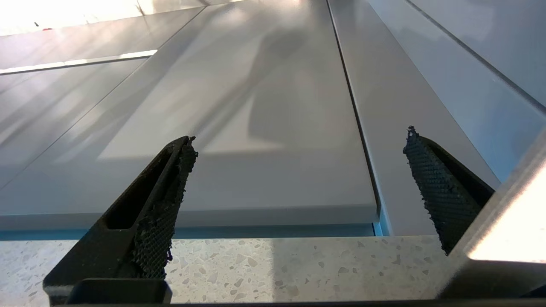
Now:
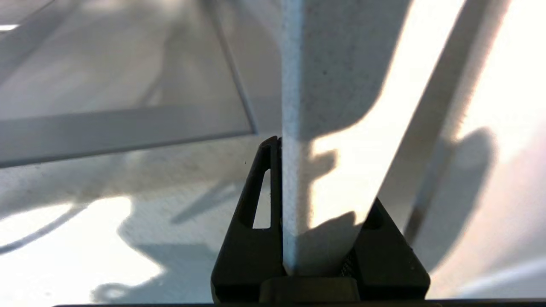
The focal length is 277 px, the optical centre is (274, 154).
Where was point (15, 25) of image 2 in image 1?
[155, 50]
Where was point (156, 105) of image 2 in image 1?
[258, 149]
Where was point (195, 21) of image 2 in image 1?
[312, 35]
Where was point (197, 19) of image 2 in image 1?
[315, 32]
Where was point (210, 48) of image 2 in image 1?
[326, 70]
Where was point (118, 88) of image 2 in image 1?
[223, 122]
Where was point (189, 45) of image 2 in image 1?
[303, 66]
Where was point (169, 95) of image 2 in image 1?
[274, 136]
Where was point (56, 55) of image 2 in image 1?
[177, 81]
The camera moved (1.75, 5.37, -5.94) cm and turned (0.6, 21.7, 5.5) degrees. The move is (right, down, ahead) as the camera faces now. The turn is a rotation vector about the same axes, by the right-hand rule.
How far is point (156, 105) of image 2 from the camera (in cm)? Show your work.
Match in image 1: (258, 149)
Lens distortion: small
With the camera's turn undone = (258, 149) rotated by (-0.6, -21.7, -5.5) degrees = (145, 159)
Parallax in y = 159 - 105 = 54 px
Pixels from centre = 159 - 154 = 5 px
Depth = (focal length * move down - pixels from centre * move ahead) / parallax = (277 * 5.37 - 5 * (-5.94)) / 54 = (1487.49 - (-29.7)) / 54 = 1517.19 / 54 = 28.1 cm
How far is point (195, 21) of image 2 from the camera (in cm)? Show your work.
Match in image 1: (312, 35)
Lens distortion: small
With the camera's turn undone = (312, 35) rotated by (-0.6, -21.7, -5.5) degrees = (194, 37)
Parallax in y = 37 - 21 = 16 px
Pixels from centre = 37 - 154 = -117 px
Depth = (focal length * move down - pixels from centre * move ahead) / parallax = (277 * 5.37 - (-117) * (-5.94)) / 16 = (1487.49 - 694.98) / 16 = 792.51 / 16 = 49.5 cm
